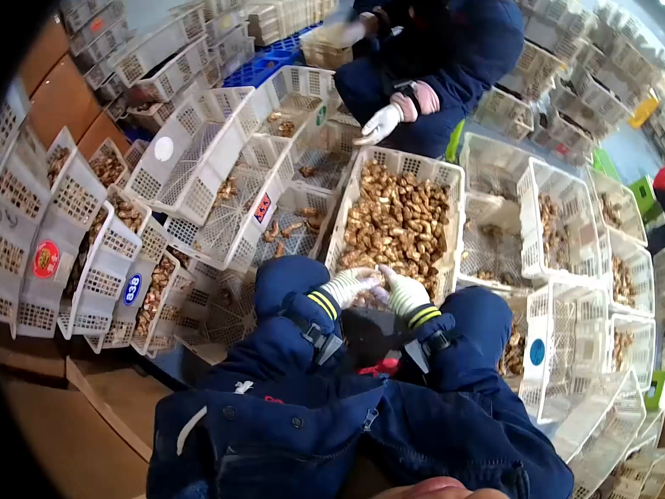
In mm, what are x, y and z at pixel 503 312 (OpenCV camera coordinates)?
(366, 140, 466)

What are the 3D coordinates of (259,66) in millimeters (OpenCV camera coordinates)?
(-563, -1243, 1426)

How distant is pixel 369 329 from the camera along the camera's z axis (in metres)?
0.90

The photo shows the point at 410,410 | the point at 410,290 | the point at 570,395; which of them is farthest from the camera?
the point at 570,395

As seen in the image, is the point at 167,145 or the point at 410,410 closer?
the point at 410,410

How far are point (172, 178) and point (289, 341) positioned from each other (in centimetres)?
84.8

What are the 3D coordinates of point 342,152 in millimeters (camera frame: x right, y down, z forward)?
(40, -473, 1216)

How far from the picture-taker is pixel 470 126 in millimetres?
1325

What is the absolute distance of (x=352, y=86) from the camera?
852 millimetres

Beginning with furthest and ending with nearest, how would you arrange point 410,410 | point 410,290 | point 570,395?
point 570,395
point 410,290
point 410,410

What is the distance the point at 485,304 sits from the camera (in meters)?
0.46

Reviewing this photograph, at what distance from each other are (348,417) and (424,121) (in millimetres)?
767

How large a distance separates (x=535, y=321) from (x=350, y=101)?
1.04 metres

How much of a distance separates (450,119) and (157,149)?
1.05 m

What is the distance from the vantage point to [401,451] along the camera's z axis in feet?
0.55

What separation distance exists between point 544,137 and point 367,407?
1.72 m

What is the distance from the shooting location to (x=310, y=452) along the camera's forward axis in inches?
6.19

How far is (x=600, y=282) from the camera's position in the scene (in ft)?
1.86

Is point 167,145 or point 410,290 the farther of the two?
point 167,145

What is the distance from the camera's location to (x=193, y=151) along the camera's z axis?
892 mm

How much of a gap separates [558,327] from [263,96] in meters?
1.64

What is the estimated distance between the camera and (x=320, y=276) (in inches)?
24.02

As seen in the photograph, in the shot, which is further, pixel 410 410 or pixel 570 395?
pixel 570 395
